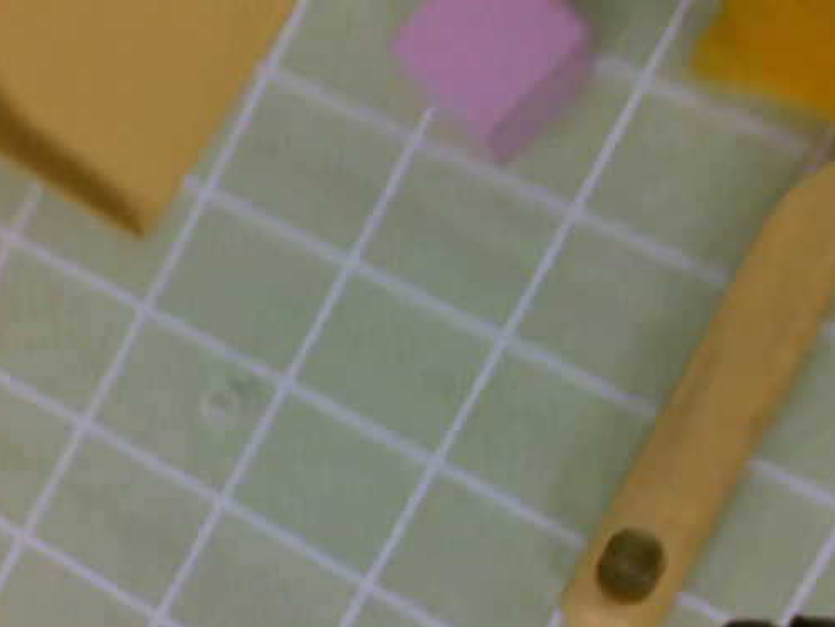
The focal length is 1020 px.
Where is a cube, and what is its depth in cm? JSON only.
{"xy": [491, 63], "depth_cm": 27.4}
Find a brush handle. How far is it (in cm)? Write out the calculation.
Location: (630, 580)
Edges: (706, 337), (791, 384)
Span in the image = sqrt((791 - 706)**2 + (384 - 337)**2) = 97 px
Actual span ~ 2.4 cm
Distance from the camera = focal length * actual span / span in the image = 1020 * 2.4 / 97 = 25.2 cm
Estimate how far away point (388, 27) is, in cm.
28.7
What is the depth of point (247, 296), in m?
0.287
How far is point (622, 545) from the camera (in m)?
0.271
